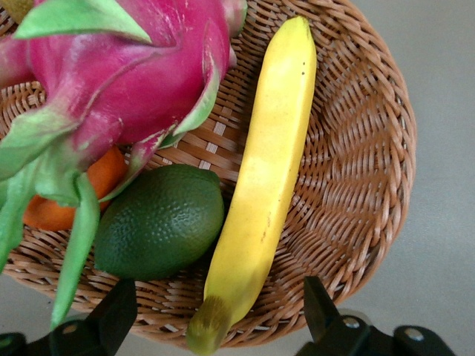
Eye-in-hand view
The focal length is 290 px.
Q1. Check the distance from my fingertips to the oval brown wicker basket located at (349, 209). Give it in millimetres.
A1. approximately 93 millimetres

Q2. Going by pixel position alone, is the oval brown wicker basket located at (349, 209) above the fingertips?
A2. yes

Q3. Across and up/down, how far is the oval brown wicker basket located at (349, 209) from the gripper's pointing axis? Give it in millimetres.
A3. right by 82 millimetres and up by 37 millimetres

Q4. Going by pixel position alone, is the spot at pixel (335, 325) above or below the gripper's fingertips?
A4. below

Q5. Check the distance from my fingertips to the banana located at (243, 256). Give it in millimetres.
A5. approximately 21 millimetres

